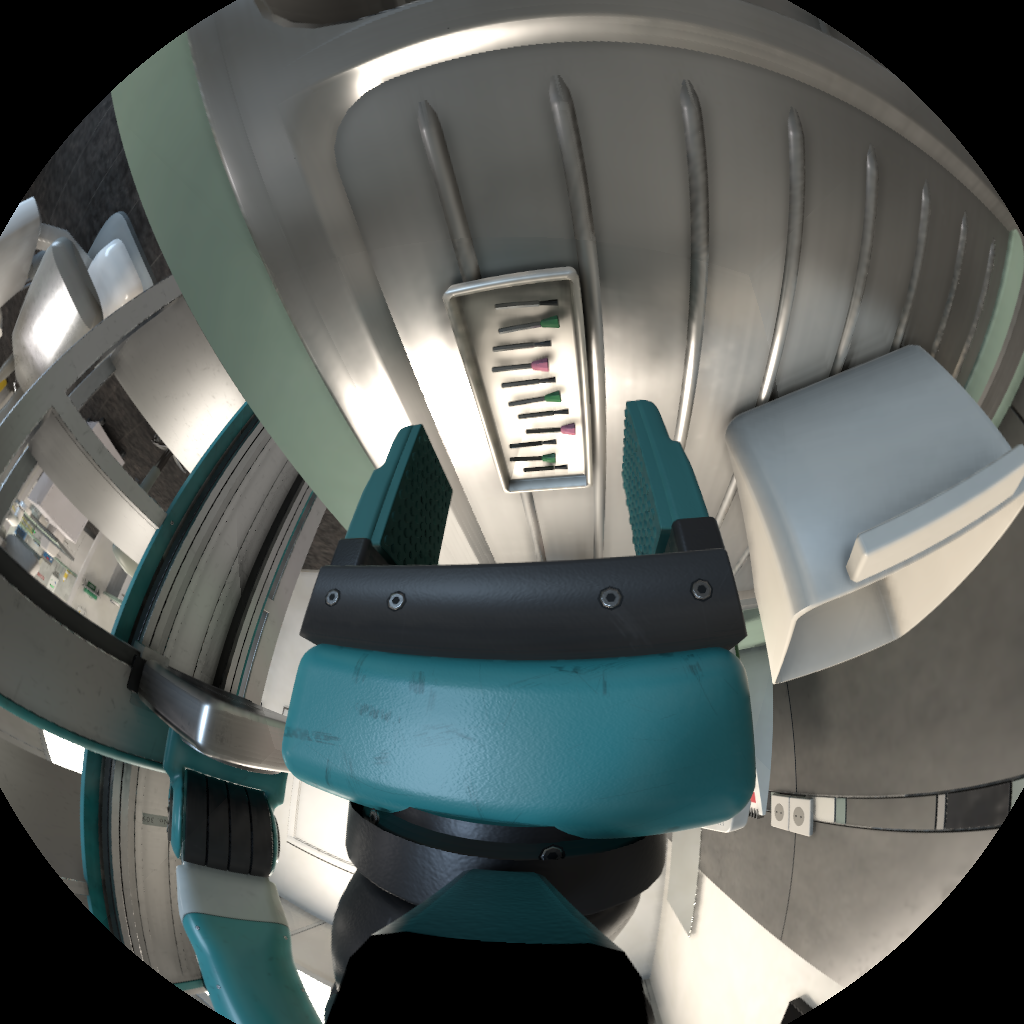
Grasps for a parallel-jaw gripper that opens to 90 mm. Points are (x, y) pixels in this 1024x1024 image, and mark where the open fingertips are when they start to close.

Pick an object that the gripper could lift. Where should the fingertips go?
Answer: [[457, 402], [611, 385]]

